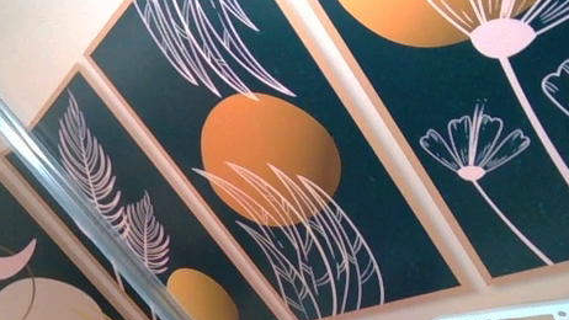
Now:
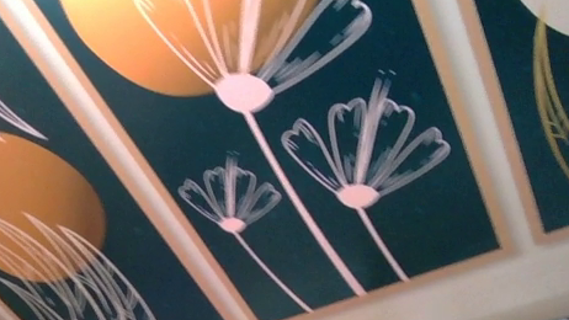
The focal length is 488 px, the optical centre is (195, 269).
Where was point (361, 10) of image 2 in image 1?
out of view
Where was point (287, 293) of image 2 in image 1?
[526, 244]
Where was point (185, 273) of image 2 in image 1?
[414, 221]
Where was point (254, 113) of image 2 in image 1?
[510, 58]
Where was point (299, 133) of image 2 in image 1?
[562, 74]
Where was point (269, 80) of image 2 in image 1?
[533, 23]
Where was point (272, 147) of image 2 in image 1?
[527, 91]
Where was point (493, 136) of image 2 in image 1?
out of view
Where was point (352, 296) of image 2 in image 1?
out of view
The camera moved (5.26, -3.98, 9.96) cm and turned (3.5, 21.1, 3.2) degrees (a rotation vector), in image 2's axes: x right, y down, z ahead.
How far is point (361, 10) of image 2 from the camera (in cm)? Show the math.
In image 1: out of view, so can't triangulate
Estimated depth ≈ 43.5 cm
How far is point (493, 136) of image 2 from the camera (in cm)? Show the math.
In image 1: out of view, so can't triangulate
Estimated depth ≈ 47.7 cm
